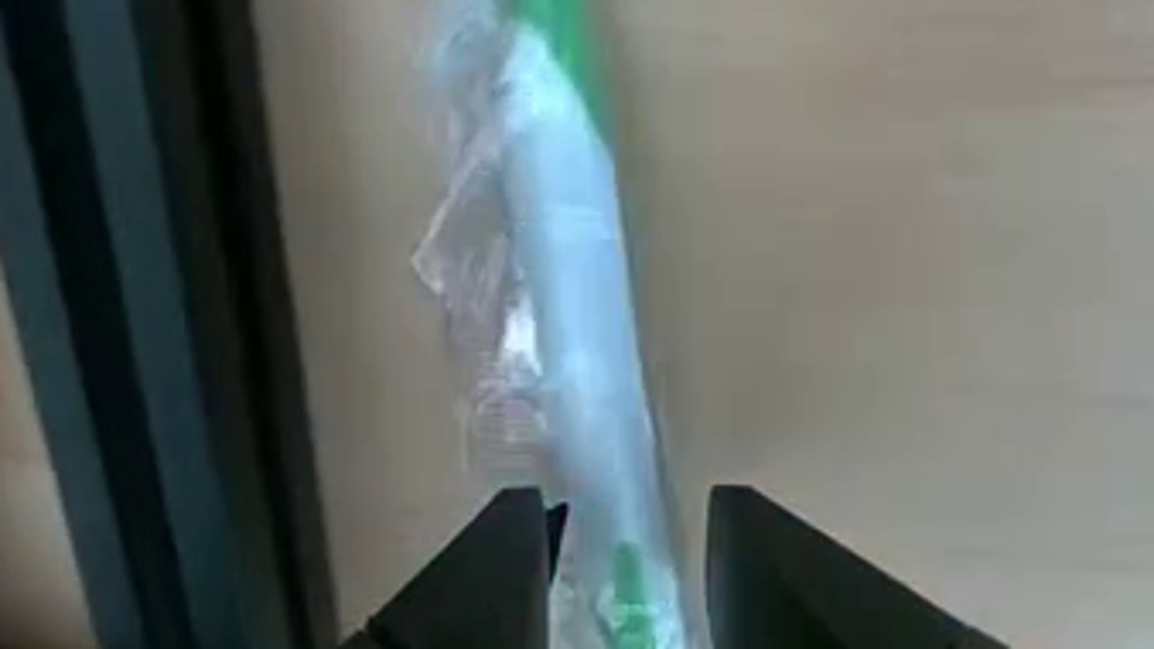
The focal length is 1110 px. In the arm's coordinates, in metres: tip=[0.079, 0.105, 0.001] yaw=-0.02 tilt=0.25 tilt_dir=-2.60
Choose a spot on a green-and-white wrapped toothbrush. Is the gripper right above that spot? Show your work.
Green-and-white wrapped toothbrush: pixel (568, 251)
Going straight down, the gripper lands at: (618, 515)
Gap right in the image ≈ -0.007 m
Gap up in the image ≈ 0.026 m
Image right, in the arm's axes = (cos(yaw), sin(yaw)) = (cos(-0.02), sin(-0.02)) = (1.000, -0.020)
Image up, in the arm's axes = (-sin(yaw), cos(yaw)) = (0.020, 1.000)
Move = gap right · image right + gap up · image up = -0.007 · (1.000, -0.020) + 0.026 · (0.020, 1.000) = (-0.006, 0.026) m
Goal = tip + move = (0.079, 0.105) + (-0.006, 0.026) = (0.073, 0.131) m
Length of the move = √((-0.006)² + 0.026²) = 0.027 m
Lined up (within 0.02 m)? 0.027 ≥ 0.02, so no
